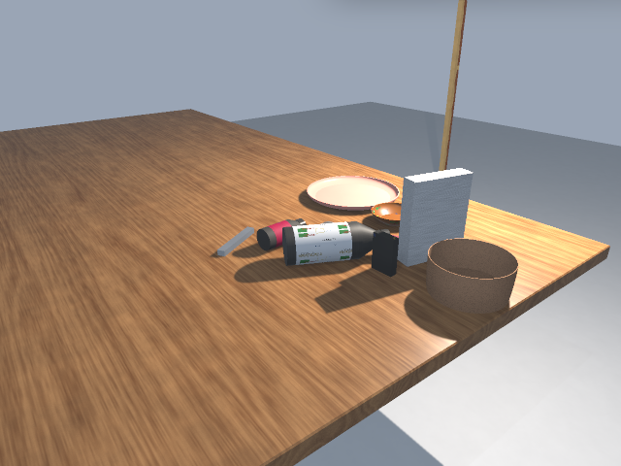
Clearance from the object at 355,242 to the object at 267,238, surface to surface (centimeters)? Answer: 1.9
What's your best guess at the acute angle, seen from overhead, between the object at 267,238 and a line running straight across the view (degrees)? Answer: 42
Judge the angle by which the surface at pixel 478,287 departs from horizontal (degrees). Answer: 89
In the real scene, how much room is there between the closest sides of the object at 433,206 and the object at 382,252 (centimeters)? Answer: 3.4
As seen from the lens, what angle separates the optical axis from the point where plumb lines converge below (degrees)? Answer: 65
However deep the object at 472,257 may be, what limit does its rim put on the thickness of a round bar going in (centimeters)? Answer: 12.9
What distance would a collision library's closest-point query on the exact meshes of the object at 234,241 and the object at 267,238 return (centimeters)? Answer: 3.6
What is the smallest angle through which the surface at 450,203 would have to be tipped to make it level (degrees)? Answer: 90
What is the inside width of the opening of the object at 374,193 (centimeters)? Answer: 21.6
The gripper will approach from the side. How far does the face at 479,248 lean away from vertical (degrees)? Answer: 1
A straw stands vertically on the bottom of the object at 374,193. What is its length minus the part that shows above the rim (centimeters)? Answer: 1.5
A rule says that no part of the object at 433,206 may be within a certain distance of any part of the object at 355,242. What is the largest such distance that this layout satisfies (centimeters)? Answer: 1.4
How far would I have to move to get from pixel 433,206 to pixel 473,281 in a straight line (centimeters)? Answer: 16.7
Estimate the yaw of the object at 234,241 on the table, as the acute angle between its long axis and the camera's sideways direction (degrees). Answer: 68
